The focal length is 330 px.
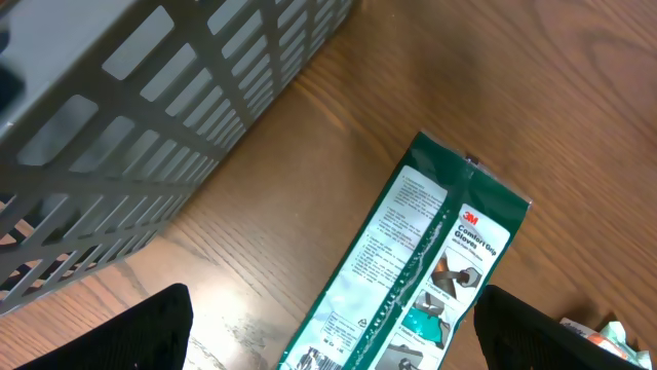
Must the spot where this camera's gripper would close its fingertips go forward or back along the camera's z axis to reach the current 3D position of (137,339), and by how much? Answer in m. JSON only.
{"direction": "back", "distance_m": 0.025}

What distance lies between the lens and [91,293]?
1.044 ft

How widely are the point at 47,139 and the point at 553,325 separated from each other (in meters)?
0.141

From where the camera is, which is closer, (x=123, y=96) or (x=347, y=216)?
(x=123, y=96)

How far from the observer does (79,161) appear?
0.393 feet

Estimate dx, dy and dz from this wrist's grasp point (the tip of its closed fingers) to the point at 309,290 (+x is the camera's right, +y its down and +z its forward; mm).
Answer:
(-21, 70, 234)

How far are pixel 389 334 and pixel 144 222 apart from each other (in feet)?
0.768

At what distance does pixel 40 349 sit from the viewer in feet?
1.021

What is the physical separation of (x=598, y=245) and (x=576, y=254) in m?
0.028

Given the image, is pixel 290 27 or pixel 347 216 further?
pixel 347 216

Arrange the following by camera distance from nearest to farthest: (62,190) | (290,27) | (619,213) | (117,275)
(62,190) → (290,27) → (117,275) → (619,213)

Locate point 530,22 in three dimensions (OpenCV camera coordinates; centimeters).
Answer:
(22.3, -18.4, 37.0)

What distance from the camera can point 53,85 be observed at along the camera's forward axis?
0.086 meters

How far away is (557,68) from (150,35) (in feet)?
1.357

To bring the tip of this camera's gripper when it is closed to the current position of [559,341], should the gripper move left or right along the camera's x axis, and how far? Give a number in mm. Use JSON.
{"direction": "right", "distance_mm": 44}

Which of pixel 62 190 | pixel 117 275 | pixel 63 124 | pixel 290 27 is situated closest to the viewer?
pixel 63 124

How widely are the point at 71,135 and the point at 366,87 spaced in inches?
11.36

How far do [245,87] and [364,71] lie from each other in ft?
0.588

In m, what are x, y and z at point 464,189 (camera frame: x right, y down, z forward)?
(0.137, 0.004, 0.343)

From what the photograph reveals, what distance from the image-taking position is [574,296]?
343mm

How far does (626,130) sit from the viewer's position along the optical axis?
1.194ft

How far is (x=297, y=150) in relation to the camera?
1.123 feet

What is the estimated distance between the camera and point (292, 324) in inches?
12.82

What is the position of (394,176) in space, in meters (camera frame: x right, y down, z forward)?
(0.065, -0.010, 0.343)

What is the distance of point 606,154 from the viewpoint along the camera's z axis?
360 millimetres

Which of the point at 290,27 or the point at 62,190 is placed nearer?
the point at 62,190

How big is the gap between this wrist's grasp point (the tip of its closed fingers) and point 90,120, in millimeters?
96
